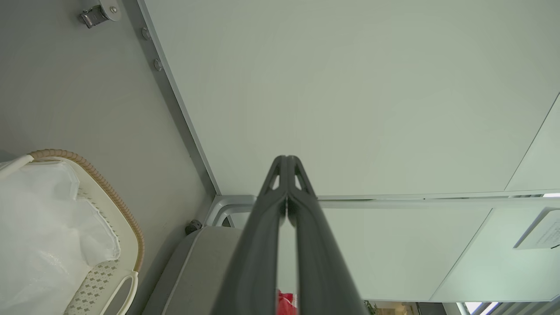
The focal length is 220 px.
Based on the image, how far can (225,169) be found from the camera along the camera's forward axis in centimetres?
85.7

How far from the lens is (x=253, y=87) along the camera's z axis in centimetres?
64.5

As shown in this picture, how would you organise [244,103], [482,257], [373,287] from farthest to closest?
[373,287], [482,257], [244,103]

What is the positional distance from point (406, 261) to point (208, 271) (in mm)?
1020

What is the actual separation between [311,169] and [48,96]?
730 millimetres

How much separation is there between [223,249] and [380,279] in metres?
1.059

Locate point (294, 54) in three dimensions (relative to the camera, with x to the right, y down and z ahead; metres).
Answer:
(0.038, -0.258, 0.576)

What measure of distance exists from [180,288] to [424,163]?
0.853 metres

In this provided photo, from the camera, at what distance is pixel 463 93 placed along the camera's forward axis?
1.889 feet

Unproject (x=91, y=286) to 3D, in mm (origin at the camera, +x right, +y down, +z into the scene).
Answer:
(-359, 260, 381)

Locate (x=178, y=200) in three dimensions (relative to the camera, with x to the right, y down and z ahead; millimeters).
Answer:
(-374, 186, 776)

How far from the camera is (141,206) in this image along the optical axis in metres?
0.611

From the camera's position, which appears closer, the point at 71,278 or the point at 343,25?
the point at 71,278

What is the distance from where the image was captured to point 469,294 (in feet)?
4.074

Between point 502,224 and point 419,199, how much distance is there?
0.398 metres

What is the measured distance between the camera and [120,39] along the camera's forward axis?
0.557 metres

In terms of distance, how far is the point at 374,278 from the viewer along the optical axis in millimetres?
1228

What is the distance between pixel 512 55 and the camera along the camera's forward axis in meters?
0.502

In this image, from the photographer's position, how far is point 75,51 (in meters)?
0.441

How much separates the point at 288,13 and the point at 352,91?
10.59 inches

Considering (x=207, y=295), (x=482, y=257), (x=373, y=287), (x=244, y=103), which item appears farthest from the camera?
(x=373, y=287)

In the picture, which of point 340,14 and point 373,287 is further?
point 373,287

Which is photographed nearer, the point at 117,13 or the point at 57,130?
the point at 57,130
